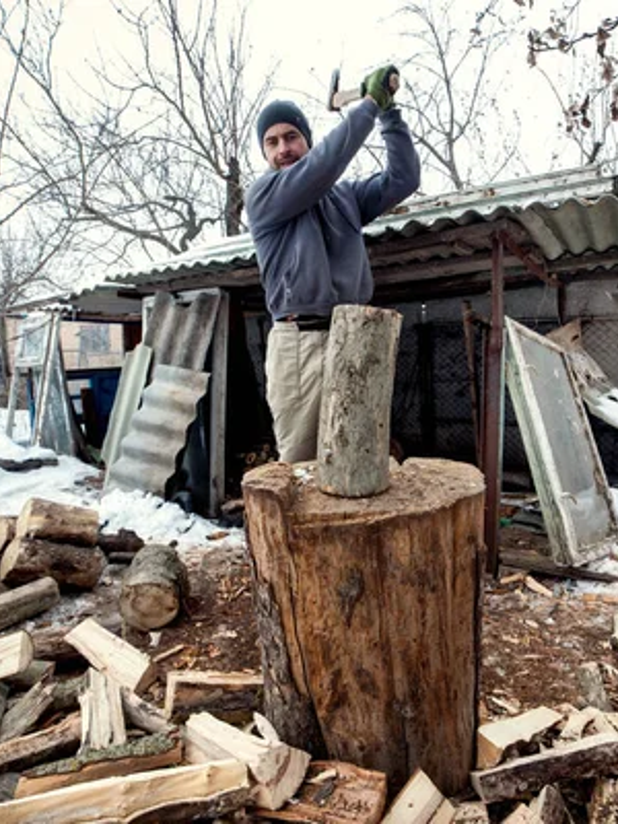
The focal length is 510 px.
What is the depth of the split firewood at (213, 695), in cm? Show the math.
Opposite edges: (164, 694), (262, 695)
Real size ~ 37.8 cm
Size in pixels = sqrt((262 - 164)**2 + (695 - 694)**2) = 98 px
Depth = focal length * real size / size in pixels = 510 * 37.8 / 98 = 196.7 cm
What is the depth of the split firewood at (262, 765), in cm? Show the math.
Opposite edges: (182, 731), (304, 780)
Real size ~ 35.7 cm
Size in pixels = sqrt((304 - 182)**2 + (780 - 731)**2) = 131 px
Depth = focal length * real size / size in pixels = 510 * 35.7 / 131 = 139.0 cm
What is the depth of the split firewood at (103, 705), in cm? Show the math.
Opposite edges: (101, 670), (103, 749)
Real size ~ 27.8 cm
Size in pixels = sqrt((103 - 101)**2 + (749 - 670)**2) = 79 px
Depth = focal length * real size / size in pixels = 510 * 27.8 / 79 = 179.5 cm
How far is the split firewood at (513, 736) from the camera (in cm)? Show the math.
Opposite edges: (476, 767), (559, 712)
Real size ~ 31.6 cm
Size in pixels = sqrt((559 - 476)**2 + (767 - 712)**2) = 100 px
Depth = focal length * real size / size in pixels = 510 * 31.6 / 100 = 161.2 cm
